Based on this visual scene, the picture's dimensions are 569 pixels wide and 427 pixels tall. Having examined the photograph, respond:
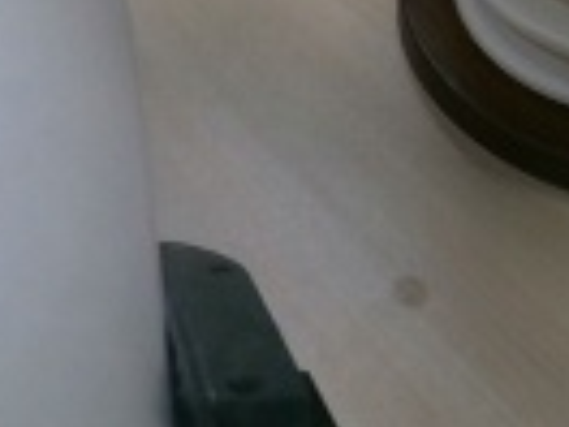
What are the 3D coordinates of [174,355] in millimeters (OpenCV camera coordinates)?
(-11, 14, 90)

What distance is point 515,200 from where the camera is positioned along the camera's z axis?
0.201 m

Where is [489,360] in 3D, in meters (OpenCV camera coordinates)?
(0.036, 0.027, 0.183)

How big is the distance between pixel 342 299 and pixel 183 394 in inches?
4.32

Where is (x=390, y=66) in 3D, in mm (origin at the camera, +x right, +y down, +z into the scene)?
(22, -32, 221)

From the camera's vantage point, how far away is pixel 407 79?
0.219m

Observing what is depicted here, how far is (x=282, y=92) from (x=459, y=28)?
0.039 m

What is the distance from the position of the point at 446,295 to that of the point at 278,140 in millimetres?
50

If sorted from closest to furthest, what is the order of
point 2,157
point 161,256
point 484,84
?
point 2,157
point 161,256
point 484,84

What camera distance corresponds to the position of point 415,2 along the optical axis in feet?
0.704

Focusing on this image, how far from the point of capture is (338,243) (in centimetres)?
19.8

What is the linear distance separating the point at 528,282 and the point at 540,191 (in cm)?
2.1

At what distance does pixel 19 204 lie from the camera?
0.252 feet

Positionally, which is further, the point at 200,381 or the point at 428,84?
the point at 428,84

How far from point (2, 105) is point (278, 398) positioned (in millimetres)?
36

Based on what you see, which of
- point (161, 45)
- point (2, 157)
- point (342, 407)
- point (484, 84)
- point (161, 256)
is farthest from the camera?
point (161, 45)

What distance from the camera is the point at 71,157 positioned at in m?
0.091

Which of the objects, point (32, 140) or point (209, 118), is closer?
point (32, 140)

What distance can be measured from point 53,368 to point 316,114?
6.01 inches

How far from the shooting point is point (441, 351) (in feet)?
0.605

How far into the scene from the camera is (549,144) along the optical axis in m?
0.194

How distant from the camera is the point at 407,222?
200 mm
